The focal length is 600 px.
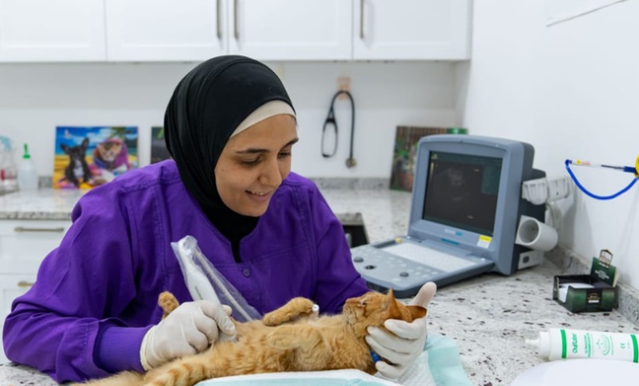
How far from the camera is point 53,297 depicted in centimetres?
108

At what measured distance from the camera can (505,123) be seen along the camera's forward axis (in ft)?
7.36

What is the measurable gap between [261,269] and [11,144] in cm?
246

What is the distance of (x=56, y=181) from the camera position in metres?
3.15

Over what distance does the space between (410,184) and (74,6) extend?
181 cm

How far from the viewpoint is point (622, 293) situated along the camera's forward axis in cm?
136

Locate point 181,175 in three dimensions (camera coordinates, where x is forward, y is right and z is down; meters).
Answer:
(1.25, -0.29, -0.04)

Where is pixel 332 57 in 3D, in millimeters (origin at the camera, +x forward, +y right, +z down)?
(2794, 61, -623)

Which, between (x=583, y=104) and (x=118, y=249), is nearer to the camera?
(x=118, y=249)

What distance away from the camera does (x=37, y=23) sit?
9.14 ft

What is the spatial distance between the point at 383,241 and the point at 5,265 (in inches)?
67.9

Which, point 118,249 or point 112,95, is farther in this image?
point 112,95

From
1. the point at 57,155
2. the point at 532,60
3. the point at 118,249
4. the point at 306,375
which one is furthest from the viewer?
the point at 57,155

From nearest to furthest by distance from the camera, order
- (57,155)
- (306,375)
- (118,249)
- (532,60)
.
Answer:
(306,375), (118,249), (532,60), (57,155)

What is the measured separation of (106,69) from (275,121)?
2.32m

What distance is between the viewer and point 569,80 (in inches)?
67.2

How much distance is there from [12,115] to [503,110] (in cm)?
249

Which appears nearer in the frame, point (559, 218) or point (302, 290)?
point (302, 290)

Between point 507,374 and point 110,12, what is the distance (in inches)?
96.3

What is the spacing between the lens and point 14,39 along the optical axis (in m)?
2.81

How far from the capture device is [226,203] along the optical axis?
3.98ft

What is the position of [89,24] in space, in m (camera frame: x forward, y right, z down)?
(2.78, -1.06, -0.78)

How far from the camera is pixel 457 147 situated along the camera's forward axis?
1807 mm
